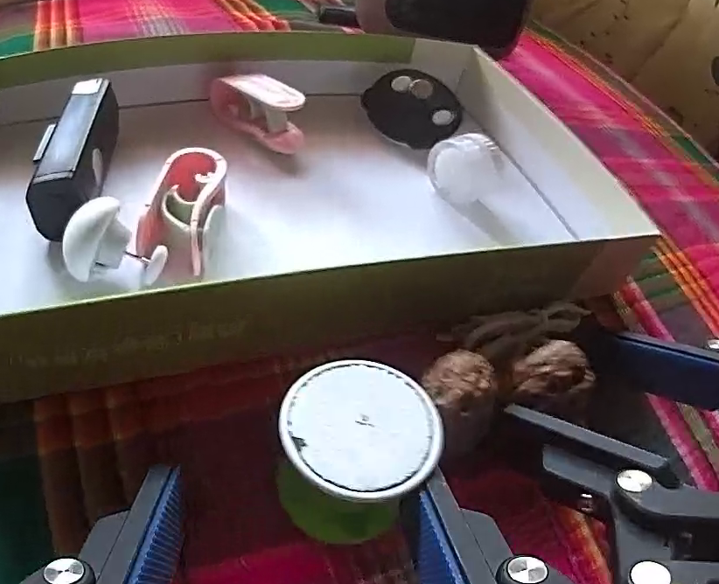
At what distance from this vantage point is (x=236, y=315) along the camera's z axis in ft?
0.42

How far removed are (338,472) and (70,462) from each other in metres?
0.07

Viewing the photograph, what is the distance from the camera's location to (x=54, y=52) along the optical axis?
18.1 cm

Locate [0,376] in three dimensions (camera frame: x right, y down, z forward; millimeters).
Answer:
(-87, 20, 109)

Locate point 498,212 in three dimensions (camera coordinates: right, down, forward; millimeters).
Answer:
(59, -34, 224)

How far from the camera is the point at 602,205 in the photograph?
0.690 feet

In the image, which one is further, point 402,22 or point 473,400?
point 402,22

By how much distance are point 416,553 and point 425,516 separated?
0.41 inches

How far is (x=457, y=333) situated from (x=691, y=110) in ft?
2.94

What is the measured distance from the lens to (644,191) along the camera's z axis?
0.947 feet

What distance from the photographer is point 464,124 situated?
0.27 meters

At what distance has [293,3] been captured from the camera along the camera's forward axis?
363mm

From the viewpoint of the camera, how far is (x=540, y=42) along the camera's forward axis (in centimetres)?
45.0

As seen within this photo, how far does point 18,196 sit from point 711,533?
230 millimetres

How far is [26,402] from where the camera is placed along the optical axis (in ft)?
0.40

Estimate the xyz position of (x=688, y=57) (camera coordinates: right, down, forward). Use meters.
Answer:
(0.557, -0.393, 0.714)

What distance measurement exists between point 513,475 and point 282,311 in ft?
0.26

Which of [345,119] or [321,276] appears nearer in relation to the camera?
[321,276]

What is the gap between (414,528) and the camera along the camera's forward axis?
0.332ft

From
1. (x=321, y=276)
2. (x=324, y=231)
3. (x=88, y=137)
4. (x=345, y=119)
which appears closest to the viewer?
(x=321, y=276)

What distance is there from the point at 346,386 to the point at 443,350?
0.06m

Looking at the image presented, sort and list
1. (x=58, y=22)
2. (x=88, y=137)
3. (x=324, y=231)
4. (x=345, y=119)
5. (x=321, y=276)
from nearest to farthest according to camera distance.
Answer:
(x=321, y=276)
(x=88, y=137)
(x=324, y=231)
(x=345, y=119)
(x=58, y=22)

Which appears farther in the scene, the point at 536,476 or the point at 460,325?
the point at 460,325
